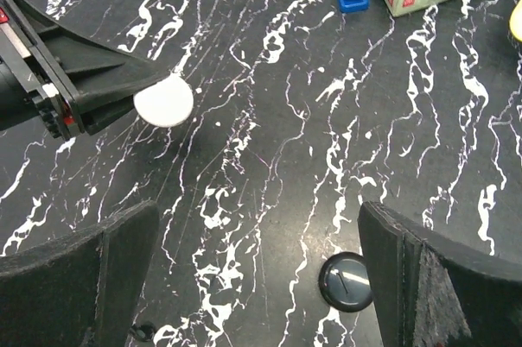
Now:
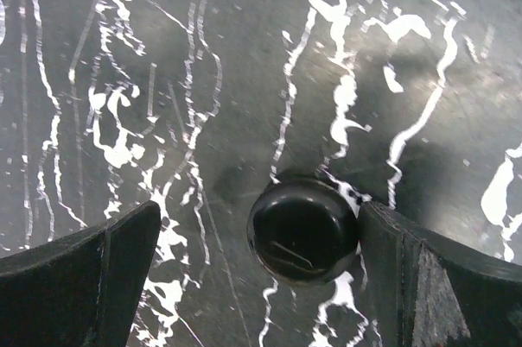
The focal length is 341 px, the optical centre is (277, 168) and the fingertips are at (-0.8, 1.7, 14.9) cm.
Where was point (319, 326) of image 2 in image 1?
[318, 336]
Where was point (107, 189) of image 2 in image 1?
[199, 241]
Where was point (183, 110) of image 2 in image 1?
[258, 203]
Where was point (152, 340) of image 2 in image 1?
out of view
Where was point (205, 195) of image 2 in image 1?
[261, 248]
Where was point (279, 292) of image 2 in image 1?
[295, 311]
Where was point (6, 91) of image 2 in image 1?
[152, 179]
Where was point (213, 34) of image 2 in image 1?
[281, 171]
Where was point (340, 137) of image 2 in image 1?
[337, 224]
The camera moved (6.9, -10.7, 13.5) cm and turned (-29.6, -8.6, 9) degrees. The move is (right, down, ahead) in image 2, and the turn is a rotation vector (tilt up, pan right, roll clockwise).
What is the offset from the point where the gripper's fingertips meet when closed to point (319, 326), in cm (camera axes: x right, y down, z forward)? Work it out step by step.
Match in image 1: (318, 336)
Lens distortion: small
Without the rotation = (318, 336) rotated by (29.6, 8.6, -9) degrees = (376, 139)
Parallax in y = 139 - 326 = -187 px
Pixels from centre = 139 - 168 = -29 px
Depth = (focal length * move down - pixels from centre * move ahead) / parallax = (341 * (-10.7) - (-29) * 13.5) / (-187) = (-3648.7 - (-391.5)) / (-187) = -3257.2 / (-187) = 17.4 cm
Right of the camera = (x - centre x) * depth / focal length = (319 - 277) * 17.4 / 341 = 2.1 cm
Down from the camera = (y - centre y) * depth / focal length = (326 - 168) * 17.4 / 341 = 8.1 cm
From the fingertips = (right, down, depth) - fingertips = (2.1, 8.1, 17.4) - (-0.8, 1.7, 14.9) = (2.9, 6.4, 2.5) cm
Between the fingers? no
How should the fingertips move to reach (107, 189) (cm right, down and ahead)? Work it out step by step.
Match in image 1: (199, 241)
Lens distortion: small
Without the rotation = (199, 241) rotated by (29.6, 8.6, -9) degrees = (250, 69)
Parallax in x = 250 - 107 = 143 px
Pixels from centre = 250 - 277 = -27 px
Depth = (focal length * move right - pixels from centre * move ahead) / parallax = (341 * 6.9 - (-27) * 13.5) / 143 = (2352.9 - (-364.5)) / 143 = 2717.4 / 143 = 19.0 cm
Right of the camera = (x - centre x) * depth / focal length = (107 - 277) * 19.0 / 341 = -9.5 cm
Down from the camera = (y - centre y) * depth / focal length = (189 - 168) * 19.0 / 341 = 1.2 cm
From the fingertips = (right, down, depth) - fingertips = (-9.5, 1.2, 19.0) - (-0.8, 1.7, 14.9) = (-8.7, -0.5, 4.1) cm
Between the fingers? no
